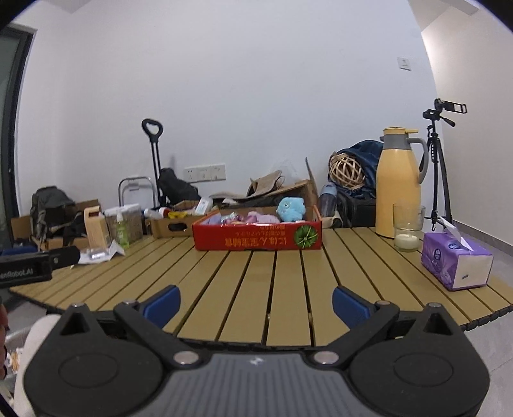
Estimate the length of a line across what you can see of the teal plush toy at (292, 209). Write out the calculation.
True span ≈ 9.2 cm
Opposite edges: (276, 209), (305, 209)
Span in pixels = 305 - 276 = 29 px
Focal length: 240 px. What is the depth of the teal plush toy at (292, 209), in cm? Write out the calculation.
Distance from the camera = focal length · true span / span in pixels = 240 · 9.2 / 29 = 76.1 cm
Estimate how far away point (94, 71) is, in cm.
119.1
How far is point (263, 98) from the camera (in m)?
1.189
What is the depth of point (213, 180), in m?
1.342
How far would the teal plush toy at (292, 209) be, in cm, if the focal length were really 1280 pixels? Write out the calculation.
Distance from the camera = focal length · true span / span in pixels = 1280 · 9.2 / 29 = 406.1 cm
